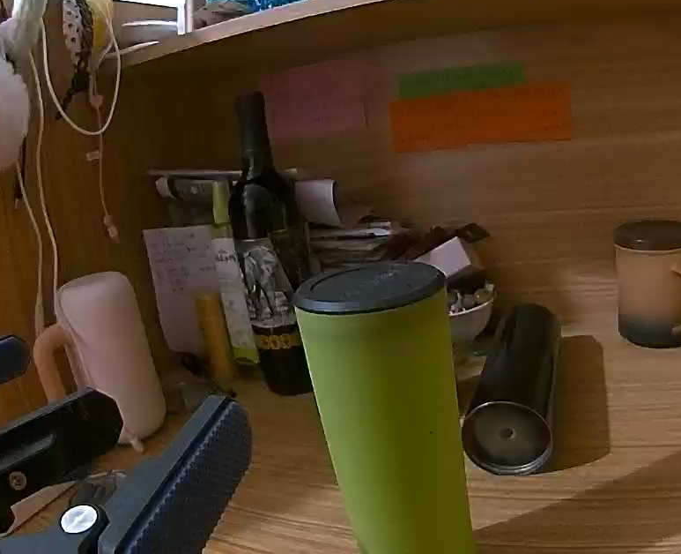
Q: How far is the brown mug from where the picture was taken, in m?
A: 0.451 m
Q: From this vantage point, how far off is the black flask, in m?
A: 0.363 m
